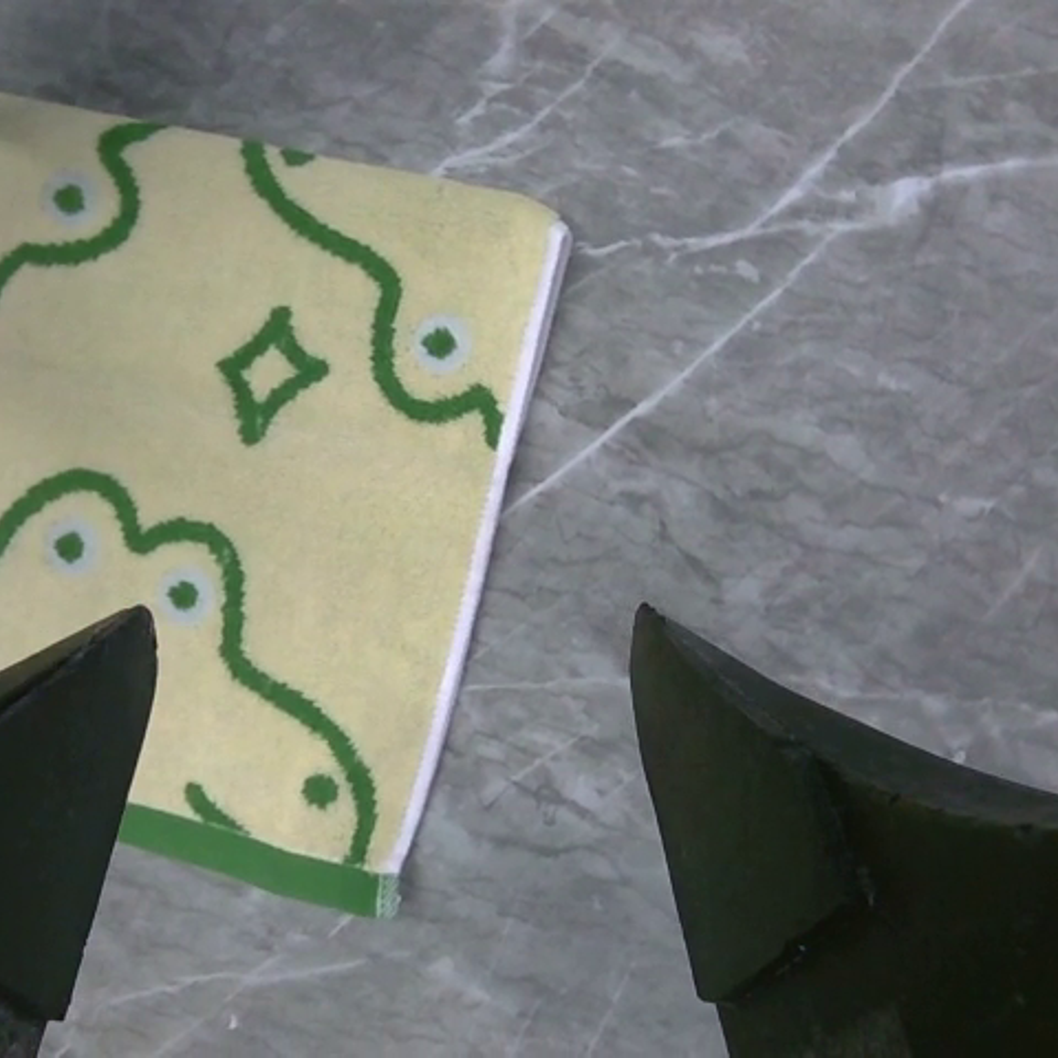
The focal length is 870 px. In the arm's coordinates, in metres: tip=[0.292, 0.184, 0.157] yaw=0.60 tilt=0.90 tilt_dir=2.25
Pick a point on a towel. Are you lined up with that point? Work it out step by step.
Towel: pixel (188, 373)
Where the gripper would land if lowered vertically: (450, 588)
Gap right in the picture ~ -0.092 m
Gap up in the picture ~ 0.074 m
Picture right, in the arm's axes = (cos(yaw), sin(yaw)) = (cos(0.60), sin(0.60)) = (0.825, 0.565)
Picture up, in the arm's axes = (-sin(yaw), cos(yaw)) = (-0.565, 0.825)
Move = gap right * picture right + gap up * picture up = -0.092 * (0.825, 0.565) + 0.074 * (-0.565, 0.825) = (-0.118, 0.009) m
Goal = tip + move = (0.292, 0.184) + (-0.118, 0.009) = (0.174, 0.193) m
Length of the move = sqrt((-0.118)**2 + 0.009**2) = 0.118 m
Lined up (within 0.02 m)? 0.118 >= 0.02, so no
